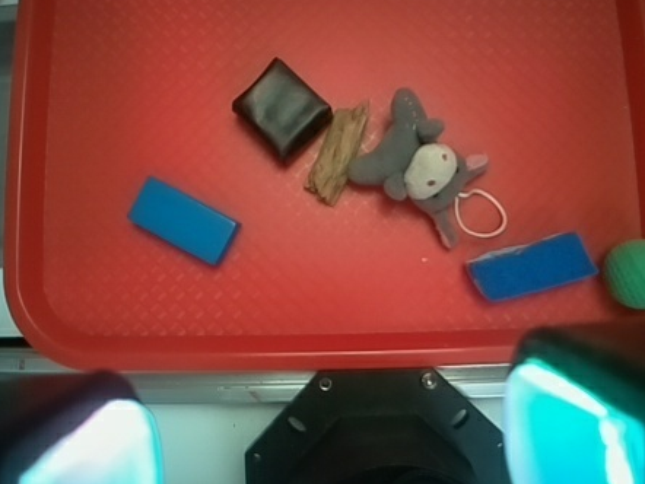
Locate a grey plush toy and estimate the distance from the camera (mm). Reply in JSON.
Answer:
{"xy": [419, 164], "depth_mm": 269}

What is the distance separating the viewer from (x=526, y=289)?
0.271 meters

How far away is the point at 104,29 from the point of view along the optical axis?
29.5 cm

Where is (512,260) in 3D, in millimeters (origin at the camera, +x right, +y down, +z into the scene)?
(109, 11, 272)

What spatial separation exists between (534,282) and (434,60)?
0.480 ft

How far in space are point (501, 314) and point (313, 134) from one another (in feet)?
0.500

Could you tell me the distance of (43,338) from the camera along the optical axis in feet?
0.882

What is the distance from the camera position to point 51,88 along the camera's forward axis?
0.962 ft

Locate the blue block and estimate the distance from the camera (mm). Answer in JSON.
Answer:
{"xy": [186, 220], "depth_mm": 281}

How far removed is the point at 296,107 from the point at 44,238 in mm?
170

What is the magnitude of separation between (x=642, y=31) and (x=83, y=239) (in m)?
0.365

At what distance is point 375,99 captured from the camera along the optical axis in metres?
0.289

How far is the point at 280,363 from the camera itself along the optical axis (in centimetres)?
26.5

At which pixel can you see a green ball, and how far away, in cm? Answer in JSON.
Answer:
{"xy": [642, 271], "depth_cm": 25.4}

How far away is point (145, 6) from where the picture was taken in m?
0.296

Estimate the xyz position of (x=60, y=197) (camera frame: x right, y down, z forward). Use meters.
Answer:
(-0.158, -0.027, 0.288)

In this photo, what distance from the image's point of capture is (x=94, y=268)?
0.936 feet

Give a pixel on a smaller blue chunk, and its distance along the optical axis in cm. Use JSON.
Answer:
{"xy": [531, 266], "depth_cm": 27.1}
